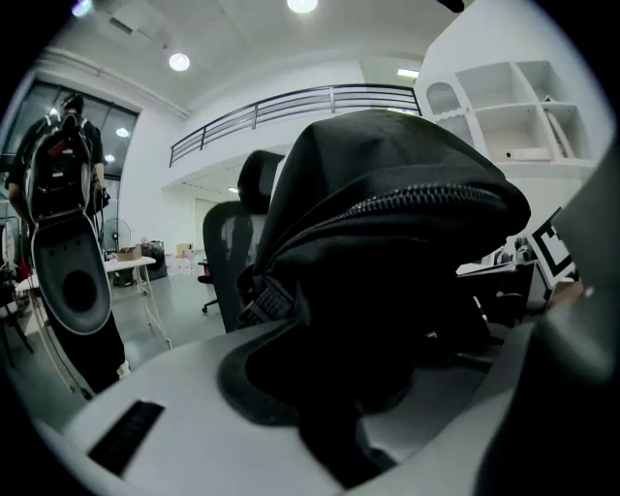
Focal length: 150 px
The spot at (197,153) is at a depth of 244 cm.
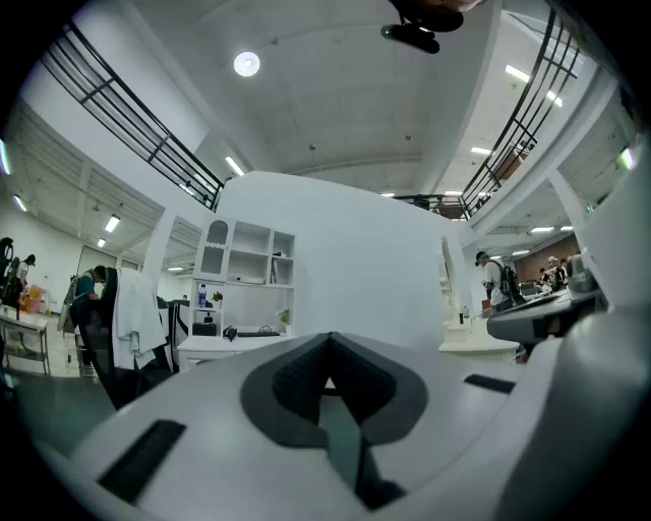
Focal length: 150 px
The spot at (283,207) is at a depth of 229 cm.
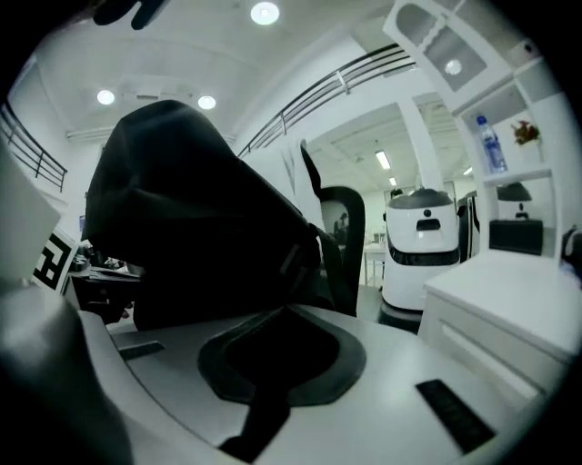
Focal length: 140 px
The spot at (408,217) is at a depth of 73 cm.
